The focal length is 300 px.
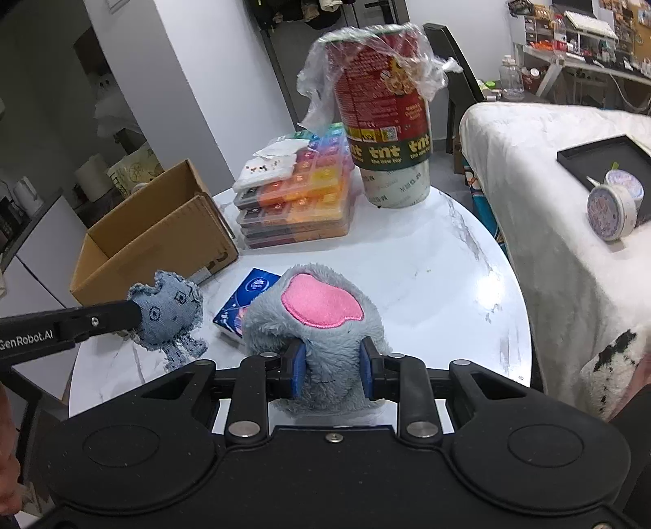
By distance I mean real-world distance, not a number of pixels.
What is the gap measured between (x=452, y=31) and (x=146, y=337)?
1.848 m

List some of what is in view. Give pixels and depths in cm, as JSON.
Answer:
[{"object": "frayed denim doll", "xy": [171, 313], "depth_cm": 19.2}, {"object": "fluffy grey plush paw", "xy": [322, 326], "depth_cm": 13.6}, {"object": "white table", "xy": [440, 277], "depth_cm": 27.0}]

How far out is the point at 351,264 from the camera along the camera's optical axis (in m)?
0.310

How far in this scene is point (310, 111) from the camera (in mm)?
332

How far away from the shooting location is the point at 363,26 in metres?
1.235

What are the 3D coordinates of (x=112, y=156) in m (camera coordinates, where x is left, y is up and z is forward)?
(1.557, 0.787, 1.607)

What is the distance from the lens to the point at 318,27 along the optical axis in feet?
3.964

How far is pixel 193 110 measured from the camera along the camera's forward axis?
0.772 metres

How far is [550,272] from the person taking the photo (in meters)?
0.621

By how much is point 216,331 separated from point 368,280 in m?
0.163

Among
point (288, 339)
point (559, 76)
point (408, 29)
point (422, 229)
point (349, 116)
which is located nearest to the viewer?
point (288, 339)

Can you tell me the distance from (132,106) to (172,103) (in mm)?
163

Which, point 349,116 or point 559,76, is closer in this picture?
point 349,116

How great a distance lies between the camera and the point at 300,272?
0.551 feet

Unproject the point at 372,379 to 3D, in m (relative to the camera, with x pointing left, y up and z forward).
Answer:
(-0.013, -0.036, 0.095)

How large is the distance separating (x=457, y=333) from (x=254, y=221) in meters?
0.244

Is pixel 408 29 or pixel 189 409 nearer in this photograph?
pixel 189 409

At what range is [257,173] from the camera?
0.362 meters
